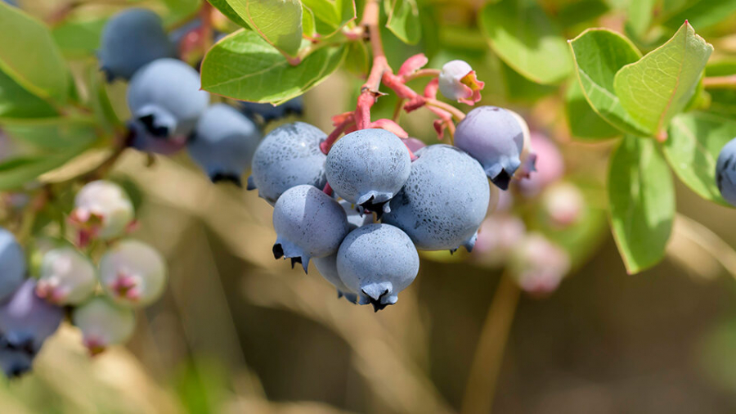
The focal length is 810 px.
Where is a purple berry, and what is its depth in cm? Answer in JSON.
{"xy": [307, 225], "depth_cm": 11.2}
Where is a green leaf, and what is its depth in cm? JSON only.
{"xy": [264, 69], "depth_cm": 13.3}
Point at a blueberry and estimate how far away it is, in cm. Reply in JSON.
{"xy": [442, 200], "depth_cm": 11.3}
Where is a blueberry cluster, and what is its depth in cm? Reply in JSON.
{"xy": [381, 197], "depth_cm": 11.0}
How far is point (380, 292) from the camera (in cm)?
11.1
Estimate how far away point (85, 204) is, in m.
0.17
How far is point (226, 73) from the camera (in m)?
0.13
